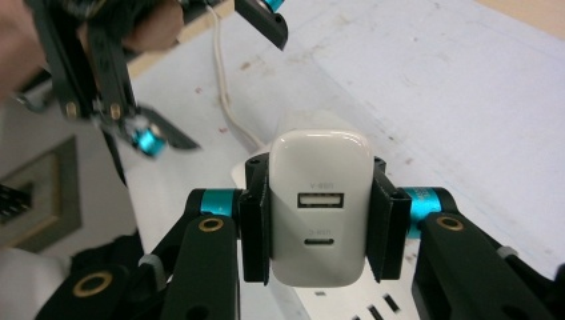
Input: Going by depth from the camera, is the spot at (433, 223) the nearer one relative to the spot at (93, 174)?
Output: Yes.
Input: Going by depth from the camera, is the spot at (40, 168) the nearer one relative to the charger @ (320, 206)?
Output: No.
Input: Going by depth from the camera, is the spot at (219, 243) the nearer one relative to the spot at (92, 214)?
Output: Yes.
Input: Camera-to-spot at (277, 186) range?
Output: It's roughly 8.4 centimetres from the lens.
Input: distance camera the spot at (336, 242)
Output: 8.8 centimetres, roughly.
